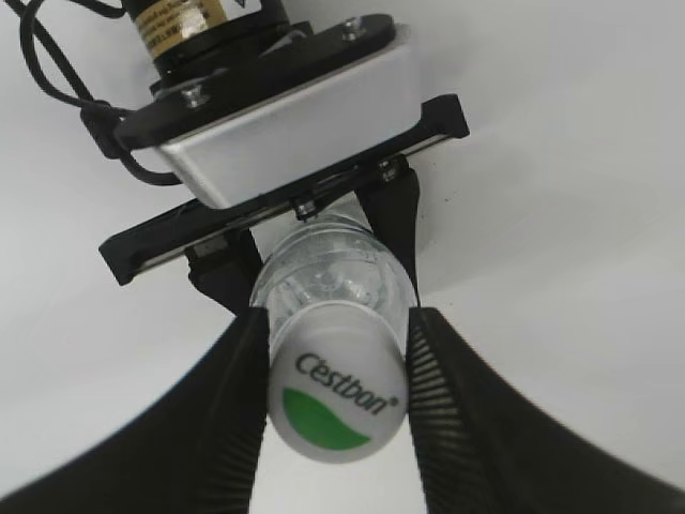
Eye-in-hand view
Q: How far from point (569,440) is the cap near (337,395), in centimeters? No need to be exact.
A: 4 centimeters
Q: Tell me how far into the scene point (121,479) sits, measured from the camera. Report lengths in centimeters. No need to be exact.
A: 6 centimeters
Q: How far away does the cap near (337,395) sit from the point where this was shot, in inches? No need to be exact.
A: 4 inches
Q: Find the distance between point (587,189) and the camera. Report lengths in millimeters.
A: 278 millimeters
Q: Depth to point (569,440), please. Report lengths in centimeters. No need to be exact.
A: 7 centimeters
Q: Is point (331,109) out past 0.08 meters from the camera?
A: Yes
